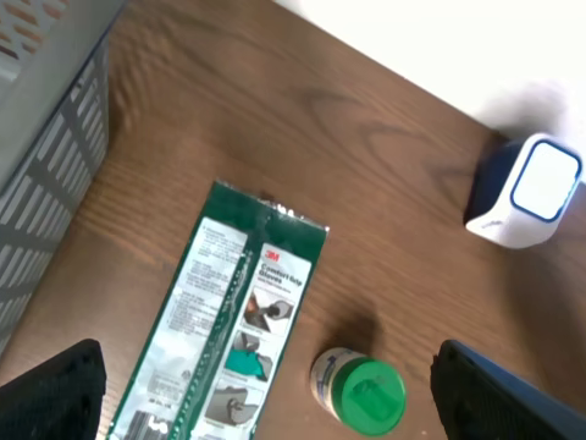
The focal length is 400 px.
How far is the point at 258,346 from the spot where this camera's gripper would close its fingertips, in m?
0.327

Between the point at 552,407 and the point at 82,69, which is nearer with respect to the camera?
the point at 552,407

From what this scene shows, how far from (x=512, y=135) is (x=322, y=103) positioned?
27.7 cm

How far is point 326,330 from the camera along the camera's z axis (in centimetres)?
44.6

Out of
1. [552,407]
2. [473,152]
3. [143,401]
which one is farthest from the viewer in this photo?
[473,152]

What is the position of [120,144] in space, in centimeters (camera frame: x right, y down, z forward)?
(-18.3, -8.0, 40.8)

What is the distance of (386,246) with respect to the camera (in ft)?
1.598

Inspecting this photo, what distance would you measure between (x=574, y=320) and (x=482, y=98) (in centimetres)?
32.6

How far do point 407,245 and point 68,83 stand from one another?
425mm

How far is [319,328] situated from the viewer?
0.444m

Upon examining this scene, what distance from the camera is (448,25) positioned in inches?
17.36

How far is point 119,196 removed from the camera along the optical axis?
40.0 cm

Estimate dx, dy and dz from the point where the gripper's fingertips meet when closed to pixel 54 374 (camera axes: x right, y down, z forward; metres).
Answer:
(-0.038, -0.005, -0.023)

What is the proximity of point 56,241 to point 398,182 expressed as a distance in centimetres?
38.5

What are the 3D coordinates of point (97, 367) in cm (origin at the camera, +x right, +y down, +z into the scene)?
(-4.6, 3.5, 9.0)

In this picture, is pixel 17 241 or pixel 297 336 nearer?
pixel 17 241

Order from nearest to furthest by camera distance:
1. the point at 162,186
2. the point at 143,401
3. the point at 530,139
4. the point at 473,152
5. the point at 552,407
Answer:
the point at 552,407
the point at 143,401
the point at 162,186
the point at 530,139
the point at 473,152

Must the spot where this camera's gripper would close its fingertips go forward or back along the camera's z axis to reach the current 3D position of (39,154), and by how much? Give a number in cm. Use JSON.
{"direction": "forward", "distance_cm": 9.8}

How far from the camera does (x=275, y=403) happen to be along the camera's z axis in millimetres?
416

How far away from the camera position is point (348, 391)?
1.178 ft

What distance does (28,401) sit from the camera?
64mm

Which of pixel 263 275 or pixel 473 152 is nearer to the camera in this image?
pixel 263 275

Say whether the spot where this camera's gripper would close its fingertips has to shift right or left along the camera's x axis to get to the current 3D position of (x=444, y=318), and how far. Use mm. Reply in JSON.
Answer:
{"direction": "right", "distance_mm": 192}

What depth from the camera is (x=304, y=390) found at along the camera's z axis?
0.428m

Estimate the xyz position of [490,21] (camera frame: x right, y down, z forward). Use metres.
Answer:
(0.203, -0.205, 0.420)

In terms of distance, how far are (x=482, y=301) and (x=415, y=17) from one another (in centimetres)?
35.1

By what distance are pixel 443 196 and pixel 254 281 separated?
0.904ft
